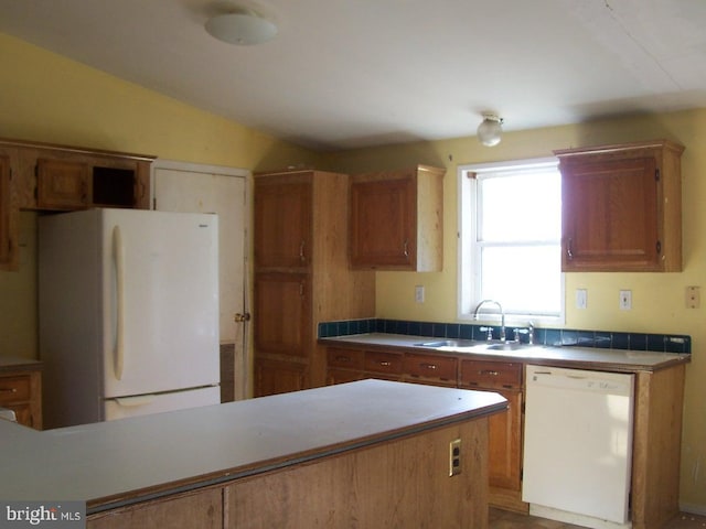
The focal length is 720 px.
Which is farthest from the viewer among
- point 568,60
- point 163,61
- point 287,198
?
point 287,198

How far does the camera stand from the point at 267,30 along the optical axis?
334 centimetres

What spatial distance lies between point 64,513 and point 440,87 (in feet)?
10.6

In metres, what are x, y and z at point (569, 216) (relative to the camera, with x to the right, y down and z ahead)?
(1.21, -0.27, 4.02)

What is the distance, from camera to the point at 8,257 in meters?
3.78

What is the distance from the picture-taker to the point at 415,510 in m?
2.07

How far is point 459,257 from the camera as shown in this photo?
483 centimetres

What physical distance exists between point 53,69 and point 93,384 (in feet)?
5.95

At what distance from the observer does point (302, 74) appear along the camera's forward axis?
13.2ft

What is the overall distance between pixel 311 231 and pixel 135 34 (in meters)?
1.67

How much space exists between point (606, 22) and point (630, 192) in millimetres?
1130

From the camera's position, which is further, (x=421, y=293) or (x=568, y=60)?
(x=421, y=293)

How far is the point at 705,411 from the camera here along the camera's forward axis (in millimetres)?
3836

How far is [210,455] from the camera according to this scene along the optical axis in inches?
62.9

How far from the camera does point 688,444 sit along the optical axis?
12.7ft

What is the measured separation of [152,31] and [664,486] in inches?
138

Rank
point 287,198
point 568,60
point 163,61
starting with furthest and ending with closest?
point 287,198
point 163,61
point 568,60

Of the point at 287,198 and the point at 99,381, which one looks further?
the point at 287,198

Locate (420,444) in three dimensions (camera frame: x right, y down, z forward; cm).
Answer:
(20, 52, 208)

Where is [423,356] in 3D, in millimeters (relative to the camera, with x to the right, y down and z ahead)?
(421, 554, 4324)

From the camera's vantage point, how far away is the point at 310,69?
3.95 meters

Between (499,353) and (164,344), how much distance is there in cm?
182
